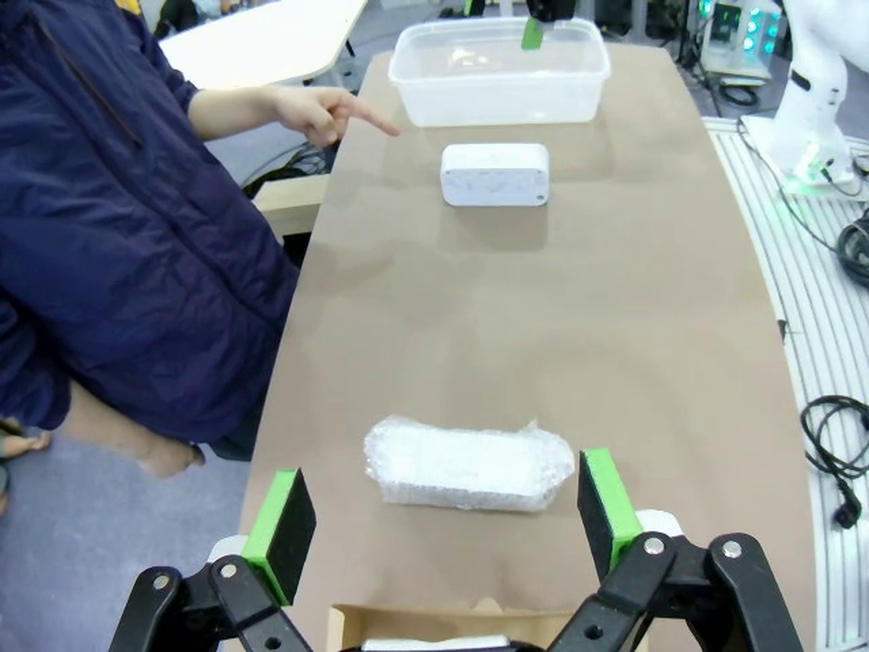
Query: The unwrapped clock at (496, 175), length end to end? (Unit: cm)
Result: 13.4 centimetres
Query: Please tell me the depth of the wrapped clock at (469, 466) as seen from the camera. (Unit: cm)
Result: 39.2 centimetres
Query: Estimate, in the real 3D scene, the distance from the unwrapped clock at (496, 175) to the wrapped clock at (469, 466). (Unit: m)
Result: 0.360 metres
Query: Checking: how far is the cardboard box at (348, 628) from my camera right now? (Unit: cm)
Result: 34.5 centimetres
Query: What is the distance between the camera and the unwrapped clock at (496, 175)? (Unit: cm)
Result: 58.2 centimetres
